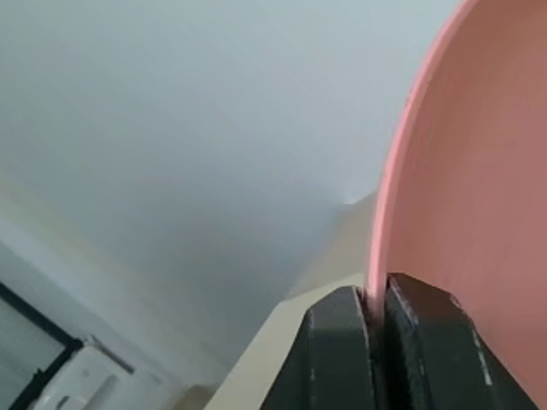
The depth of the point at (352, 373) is 7.1 centimeters.
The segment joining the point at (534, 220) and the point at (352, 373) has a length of 7.6 centimeters.
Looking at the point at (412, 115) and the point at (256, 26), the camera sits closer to the point at (412, 115).
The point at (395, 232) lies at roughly 10.3 centimeters from the camera.
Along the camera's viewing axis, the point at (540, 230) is 13.2 centimeters out.
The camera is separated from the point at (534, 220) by 13.1 centimeters.
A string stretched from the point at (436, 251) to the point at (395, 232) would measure 1.5 centimeters.
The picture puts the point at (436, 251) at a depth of 11.4 centimeters.
